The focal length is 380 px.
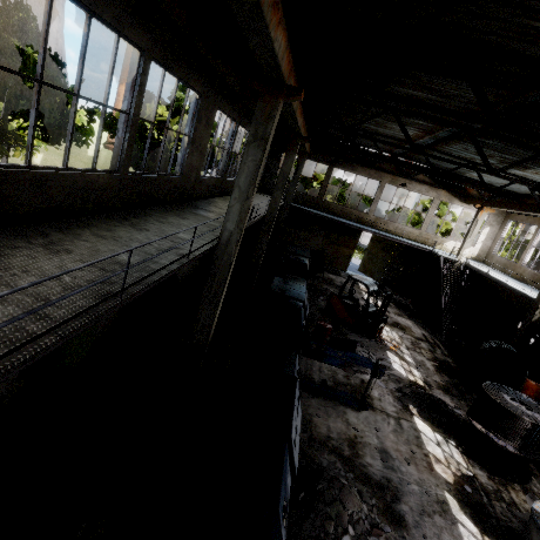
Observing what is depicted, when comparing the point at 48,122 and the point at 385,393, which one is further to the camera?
the point at 48,122

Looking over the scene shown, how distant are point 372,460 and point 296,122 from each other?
10627mm

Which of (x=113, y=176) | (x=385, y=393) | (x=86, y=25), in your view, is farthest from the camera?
(x=385, y=393)

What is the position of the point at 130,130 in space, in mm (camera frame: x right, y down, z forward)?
(-3137, -3127, 8183)

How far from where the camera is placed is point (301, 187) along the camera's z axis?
3340 centimetres

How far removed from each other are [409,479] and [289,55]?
10.1 m

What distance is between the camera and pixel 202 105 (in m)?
12.0

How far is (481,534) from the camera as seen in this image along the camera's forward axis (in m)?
8.73

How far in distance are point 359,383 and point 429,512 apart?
5069 mm

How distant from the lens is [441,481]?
9994mm

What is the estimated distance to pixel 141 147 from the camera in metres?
26.8

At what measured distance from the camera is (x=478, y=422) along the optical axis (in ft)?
38.7

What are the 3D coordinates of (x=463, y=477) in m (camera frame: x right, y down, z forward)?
(5.09, 5.51, 10.49)

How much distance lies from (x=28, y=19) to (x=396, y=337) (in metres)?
23.0

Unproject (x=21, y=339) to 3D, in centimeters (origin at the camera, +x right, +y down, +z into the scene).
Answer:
(-221, 62, 317)

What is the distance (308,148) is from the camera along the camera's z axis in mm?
24988

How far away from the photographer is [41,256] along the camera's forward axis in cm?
497

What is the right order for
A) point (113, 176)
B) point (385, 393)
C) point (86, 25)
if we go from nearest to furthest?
point (86, 25)
point (113, 176)
point (385, 393)

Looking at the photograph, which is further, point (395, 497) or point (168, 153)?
point (168, 153)

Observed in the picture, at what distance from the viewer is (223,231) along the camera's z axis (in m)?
8.79

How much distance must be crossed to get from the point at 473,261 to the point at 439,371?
50.6 feet

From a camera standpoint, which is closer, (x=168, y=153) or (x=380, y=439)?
(x=380, y=439)

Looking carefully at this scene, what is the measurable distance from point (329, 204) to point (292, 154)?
13.9m
